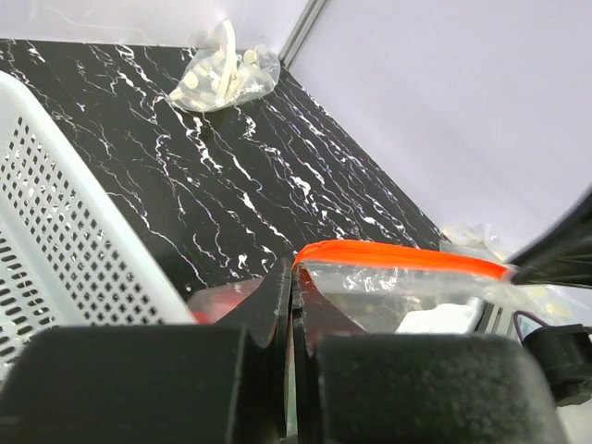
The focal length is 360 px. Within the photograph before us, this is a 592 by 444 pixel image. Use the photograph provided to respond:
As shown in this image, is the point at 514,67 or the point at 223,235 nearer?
the point at 223,235

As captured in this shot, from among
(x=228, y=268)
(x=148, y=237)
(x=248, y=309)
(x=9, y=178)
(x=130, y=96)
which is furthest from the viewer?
(x=130, y=96)

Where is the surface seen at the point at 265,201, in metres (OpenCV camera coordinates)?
(-0.047, -0.035, 0.530)

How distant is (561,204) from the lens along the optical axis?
67.0 cm

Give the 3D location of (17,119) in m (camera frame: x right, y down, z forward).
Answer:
(-0.226, -0.085, 0.287)

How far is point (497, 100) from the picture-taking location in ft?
2.212

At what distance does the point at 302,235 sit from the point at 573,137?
20.24 inches

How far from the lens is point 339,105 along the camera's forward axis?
2.853 ft

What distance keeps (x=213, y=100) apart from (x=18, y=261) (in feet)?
1.155

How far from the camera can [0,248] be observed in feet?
1.018

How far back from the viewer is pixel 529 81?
0.637m

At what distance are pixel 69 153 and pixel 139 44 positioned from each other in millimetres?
424

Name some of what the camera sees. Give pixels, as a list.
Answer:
- zipper [398,256]

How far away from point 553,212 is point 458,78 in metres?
0.316

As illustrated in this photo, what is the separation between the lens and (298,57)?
35.18 inches

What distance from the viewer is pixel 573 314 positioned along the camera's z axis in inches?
23.52

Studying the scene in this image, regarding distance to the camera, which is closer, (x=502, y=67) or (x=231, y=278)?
(x=231, y=278)

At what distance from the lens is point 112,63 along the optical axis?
0.539 meters
